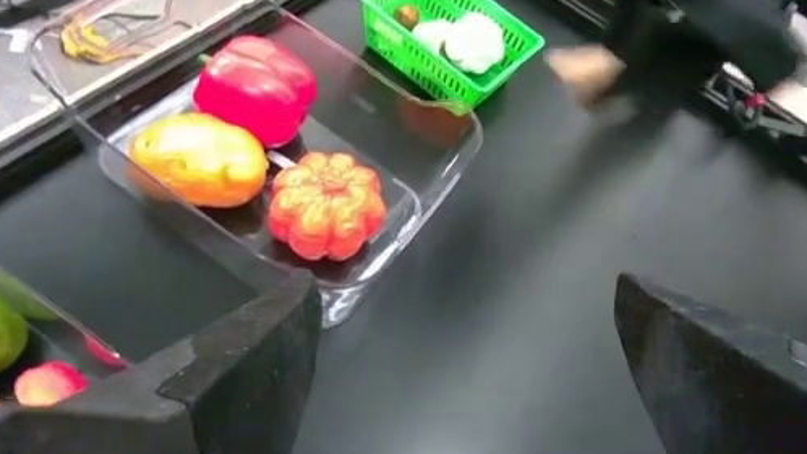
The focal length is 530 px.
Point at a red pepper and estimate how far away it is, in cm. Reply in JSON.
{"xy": [255, 91], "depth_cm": 37.5}
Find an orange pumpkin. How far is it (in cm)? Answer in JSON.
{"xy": [328, 211], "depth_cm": 35.0}
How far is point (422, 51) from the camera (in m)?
0.472
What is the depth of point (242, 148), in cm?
36.1
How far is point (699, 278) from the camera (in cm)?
48.1
